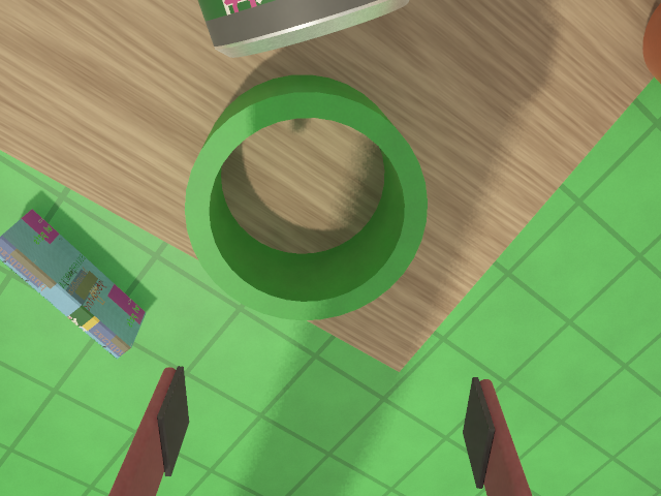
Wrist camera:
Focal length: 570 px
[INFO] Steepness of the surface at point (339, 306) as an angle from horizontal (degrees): 0
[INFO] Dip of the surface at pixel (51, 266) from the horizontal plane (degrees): 90
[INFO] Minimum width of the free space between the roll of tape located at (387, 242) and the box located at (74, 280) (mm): 58
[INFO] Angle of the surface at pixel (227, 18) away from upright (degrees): 43
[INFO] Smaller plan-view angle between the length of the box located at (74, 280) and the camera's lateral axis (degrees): 52
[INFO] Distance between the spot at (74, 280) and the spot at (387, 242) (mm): 140
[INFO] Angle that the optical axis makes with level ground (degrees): 66
